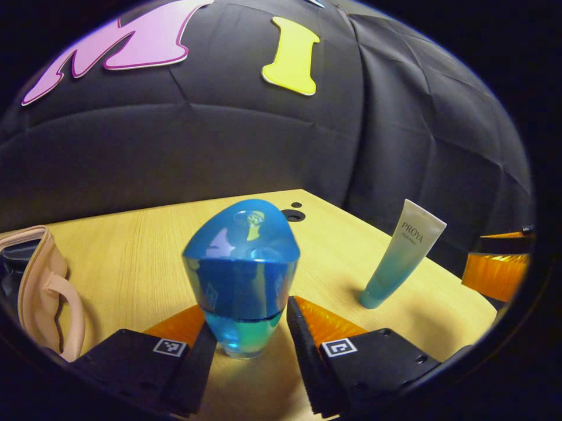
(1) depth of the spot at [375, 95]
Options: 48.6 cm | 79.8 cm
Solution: 48.6 cm
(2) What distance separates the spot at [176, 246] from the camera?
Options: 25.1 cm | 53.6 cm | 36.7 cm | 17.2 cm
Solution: 25.1 cm
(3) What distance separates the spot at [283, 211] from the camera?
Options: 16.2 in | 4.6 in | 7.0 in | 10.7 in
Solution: 16.2 in
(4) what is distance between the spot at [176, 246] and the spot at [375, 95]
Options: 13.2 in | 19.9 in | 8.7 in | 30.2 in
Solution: 30.2 in
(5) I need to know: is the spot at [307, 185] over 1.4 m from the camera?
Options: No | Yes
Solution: No
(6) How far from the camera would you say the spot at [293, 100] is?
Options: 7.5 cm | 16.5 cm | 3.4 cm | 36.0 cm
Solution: 36.0 cm
